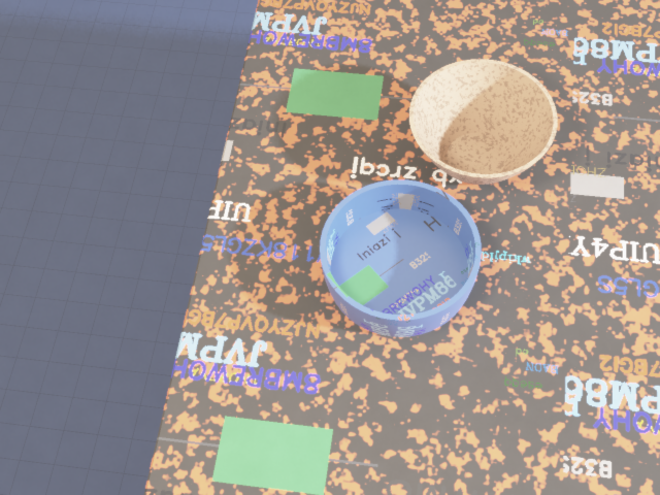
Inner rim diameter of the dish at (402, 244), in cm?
around 13.1 cm
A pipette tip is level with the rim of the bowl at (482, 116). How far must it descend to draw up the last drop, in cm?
around 6.4 cm
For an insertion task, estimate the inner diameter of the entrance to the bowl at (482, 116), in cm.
around 12.6 cm
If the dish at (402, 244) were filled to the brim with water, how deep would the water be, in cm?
around 3.7 cm
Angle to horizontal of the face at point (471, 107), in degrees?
around 59°
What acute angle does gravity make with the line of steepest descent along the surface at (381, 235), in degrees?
around 90°
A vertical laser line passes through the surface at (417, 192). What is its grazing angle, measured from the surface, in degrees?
around 3°
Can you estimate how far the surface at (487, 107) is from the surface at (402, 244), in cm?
around 16.5 cm
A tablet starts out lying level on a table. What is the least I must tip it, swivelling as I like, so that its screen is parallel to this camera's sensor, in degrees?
around 30°
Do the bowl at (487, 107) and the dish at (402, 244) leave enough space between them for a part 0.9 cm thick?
yes
